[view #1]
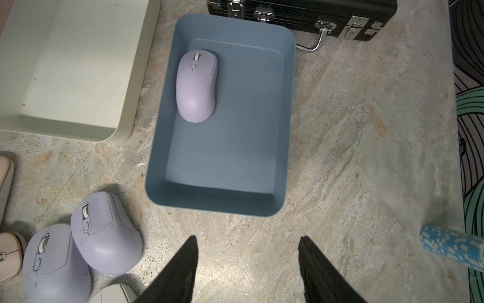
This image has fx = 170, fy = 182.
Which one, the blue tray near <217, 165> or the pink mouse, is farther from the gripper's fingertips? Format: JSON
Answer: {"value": "pink mouse"}
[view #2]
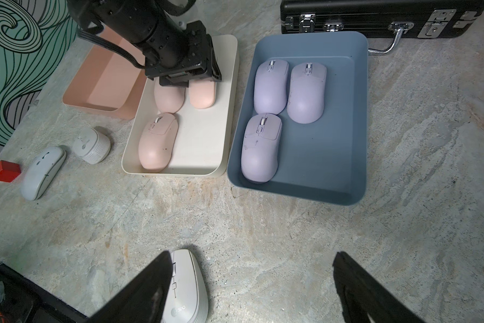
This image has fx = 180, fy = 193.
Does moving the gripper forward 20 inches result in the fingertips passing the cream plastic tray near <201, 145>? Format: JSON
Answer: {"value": true}
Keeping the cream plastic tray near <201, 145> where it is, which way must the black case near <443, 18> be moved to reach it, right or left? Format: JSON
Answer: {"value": "left"}
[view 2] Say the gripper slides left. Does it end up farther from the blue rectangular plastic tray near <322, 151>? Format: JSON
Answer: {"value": true}
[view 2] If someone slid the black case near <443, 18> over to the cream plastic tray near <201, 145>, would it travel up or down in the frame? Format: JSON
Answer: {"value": "down"}
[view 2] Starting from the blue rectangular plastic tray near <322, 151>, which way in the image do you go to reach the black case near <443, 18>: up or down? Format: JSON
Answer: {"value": "up"}
